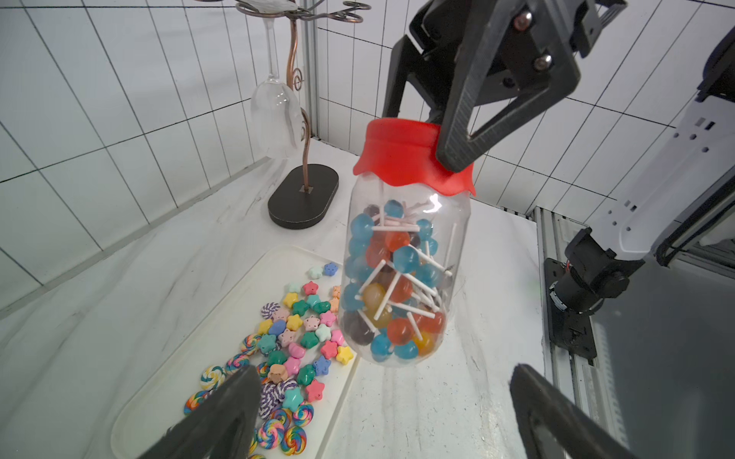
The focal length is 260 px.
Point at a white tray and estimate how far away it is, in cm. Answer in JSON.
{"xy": [151, 412], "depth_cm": 28.6}
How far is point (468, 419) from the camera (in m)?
0.333
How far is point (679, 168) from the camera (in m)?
0.308
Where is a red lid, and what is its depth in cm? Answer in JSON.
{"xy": [399, 150], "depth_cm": 12.6}
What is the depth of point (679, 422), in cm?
37.0
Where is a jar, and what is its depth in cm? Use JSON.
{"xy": [409, 203], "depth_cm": 13.0}
